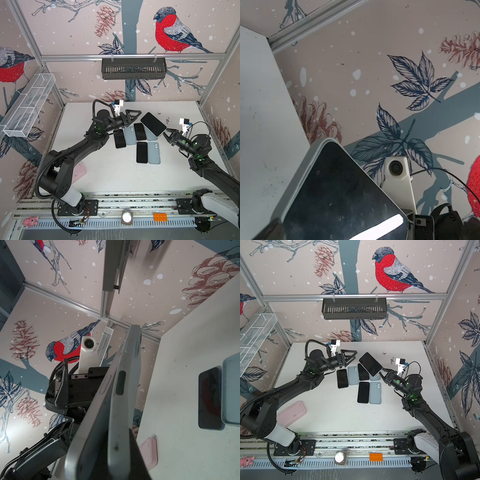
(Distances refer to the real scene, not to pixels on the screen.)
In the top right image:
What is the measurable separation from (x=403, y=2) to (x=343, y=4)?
20.2cm

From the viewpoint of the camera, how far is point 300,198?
4.84 inches

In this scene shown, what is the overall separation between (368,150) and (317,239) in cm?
58.1

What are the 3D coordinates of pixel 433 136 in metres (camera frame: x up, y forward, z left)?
(-0.052, 0.645, -0.246)

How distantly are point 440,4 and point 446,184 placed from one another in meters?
0.552

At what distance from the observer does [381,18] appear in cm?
66.1

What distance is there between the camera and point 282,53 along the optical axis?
2.494ft

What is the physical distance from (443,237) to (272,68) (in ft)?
2.059

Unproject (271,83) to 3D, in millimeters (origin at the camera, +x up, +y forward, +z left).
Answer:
(106, 618, 266)

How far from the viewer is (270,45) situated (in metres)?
0.733

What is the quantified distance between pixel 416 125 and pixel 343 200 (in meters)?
0.544

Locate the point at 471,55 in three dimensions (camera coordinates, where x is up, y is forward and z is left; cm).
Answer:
(19.2, 59.7, -35.3)

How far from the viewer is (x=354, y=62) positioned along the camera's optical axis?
0.692 m

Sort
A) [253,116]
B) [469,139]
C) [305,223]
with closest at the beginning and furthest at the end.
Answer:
[305,223], [253,116], [469,139]

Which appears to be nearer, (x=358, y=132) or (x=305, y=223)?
(x=305, y=223)

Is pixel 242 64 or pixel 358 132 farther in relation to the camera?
pixel 358 132

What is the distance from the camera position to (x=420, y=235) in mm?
262

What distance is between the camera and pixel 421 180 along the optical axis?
667 millimetres

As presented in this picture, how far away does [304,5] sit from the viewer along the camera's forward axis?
2.107ft

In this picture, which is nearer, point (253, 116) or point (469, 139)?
point (253, 116)

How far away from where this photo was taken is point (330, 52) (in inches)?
28.04

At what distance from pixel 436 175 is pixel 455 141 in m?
0.123

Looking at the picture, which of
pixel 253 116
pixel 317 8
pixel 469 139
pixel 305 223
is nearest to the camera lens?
pixel 305 223
